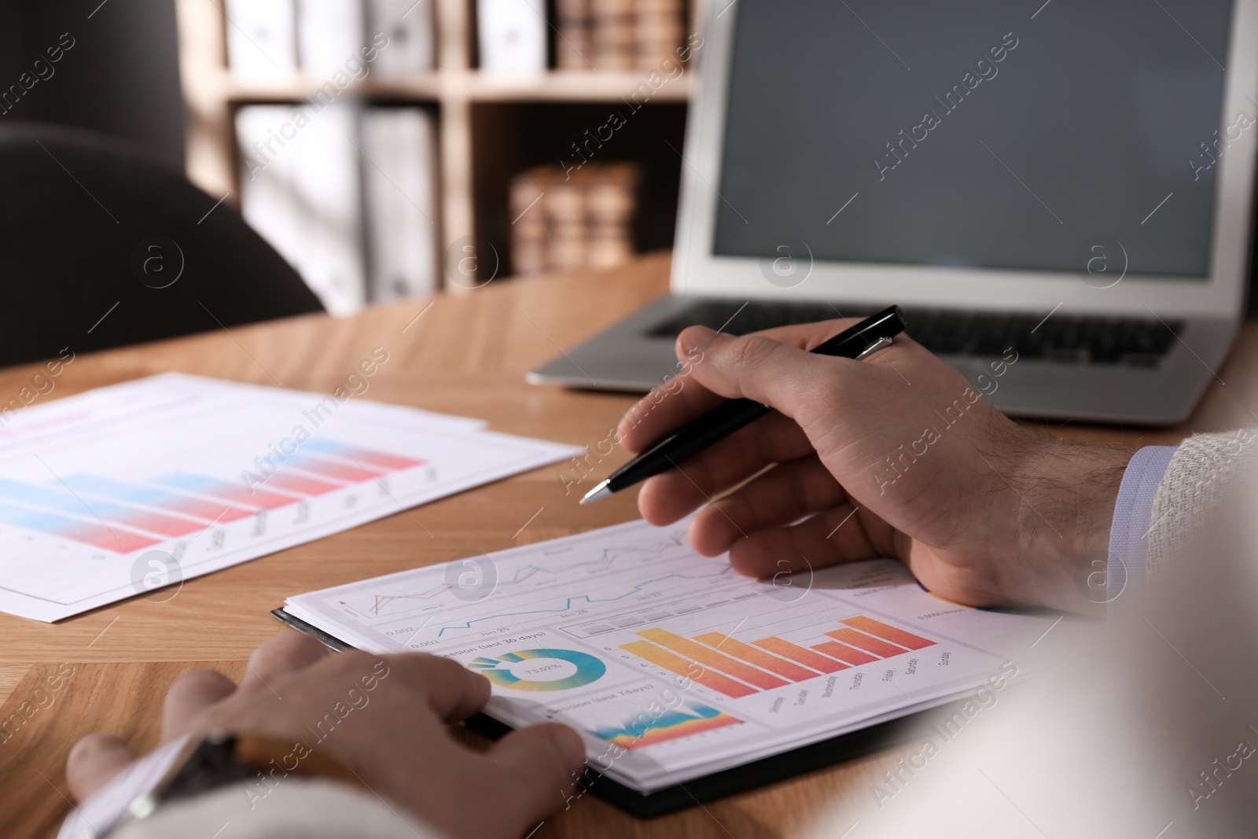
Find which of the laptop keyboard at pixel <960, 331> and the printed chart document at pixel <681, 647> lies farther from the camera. laptop keyboard
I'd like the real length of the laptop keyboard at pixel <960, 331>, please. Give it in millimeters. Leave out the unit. 288
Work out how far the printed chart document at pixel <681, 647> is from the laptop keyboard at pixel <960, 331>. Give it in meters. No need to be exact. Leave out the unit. 0.41
